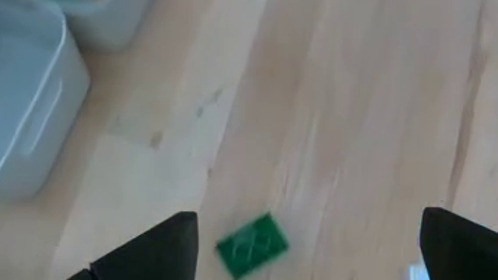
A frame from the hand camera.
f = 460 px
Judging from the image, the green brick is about 4.7cm long.
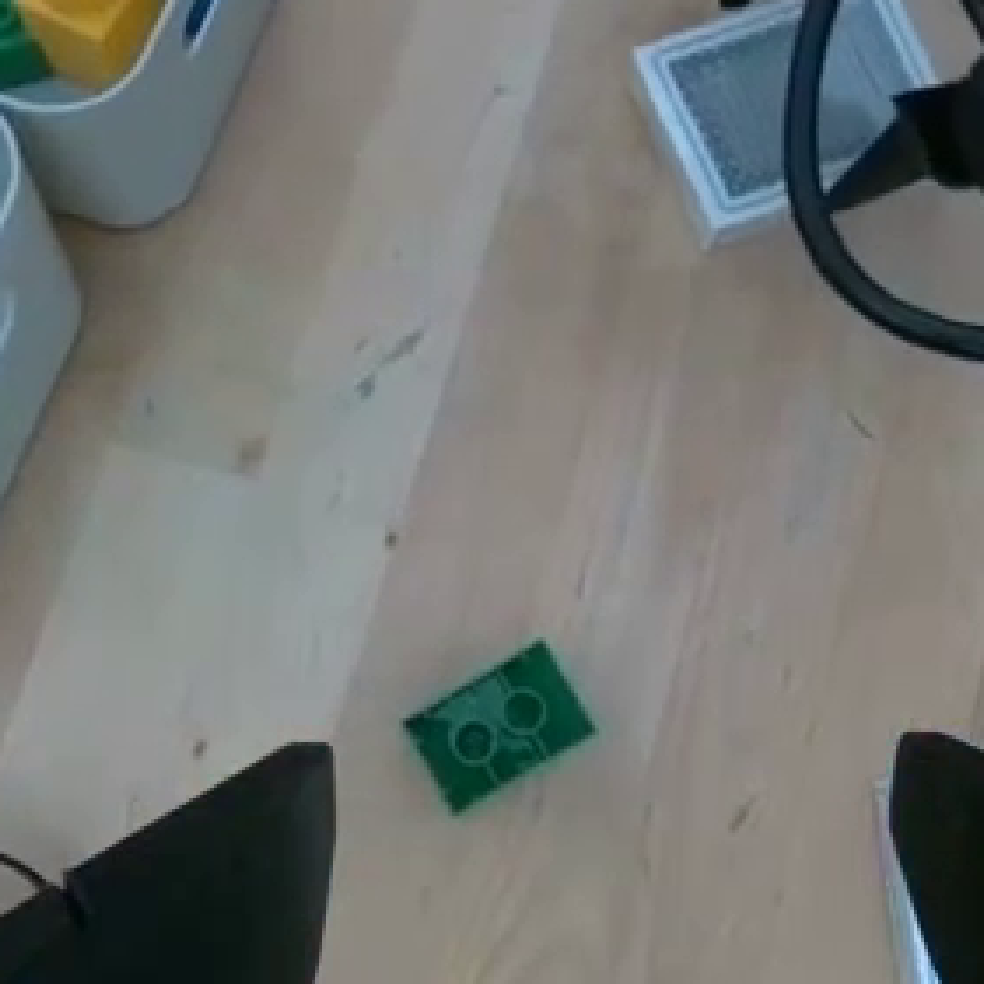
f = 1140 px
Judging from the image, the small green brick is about 4.7cm long.
